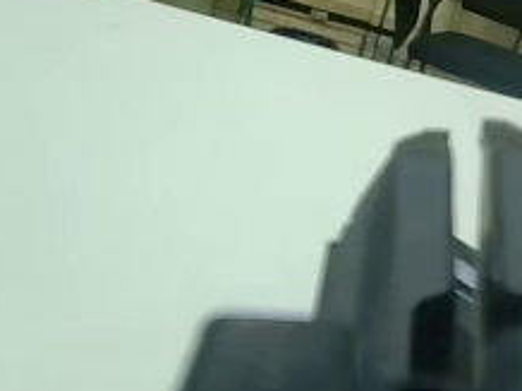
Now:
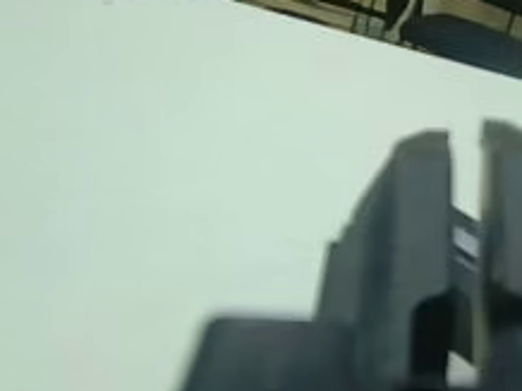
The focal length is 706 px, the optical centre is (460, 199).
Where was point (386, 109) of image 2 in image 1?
[387, 123]
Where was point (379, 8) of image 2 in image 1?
[388, 26]
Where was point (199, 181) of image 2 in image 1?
[197, 202]
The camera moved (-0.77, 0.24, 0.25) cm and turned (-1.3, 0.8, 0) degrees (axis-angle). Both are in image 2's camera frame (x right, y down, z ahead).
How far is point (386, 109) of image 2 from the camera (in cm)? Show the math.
Match in image 1: (387, 123)
Lens distortion: small
Without the rotation = (387, 123) rotated by (1.3, -0.8, 0) degrees = (377, 107)
Shift in x = 377 − 386 = -9 px, too small to triangulate
Depth by eye ≈ 50.4 cm
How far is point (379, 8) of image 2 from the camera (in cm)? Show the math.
Match in image 1: (388, 26)
Lens distortion: small
Without the rotation = (388, 26) rotated by (1.3, -0.8, 0) degrees = (378, 9)
Shift in x = 378 − 379 = -1 px, too small to triangulate
Depth by eye ≈ 274.5 cm
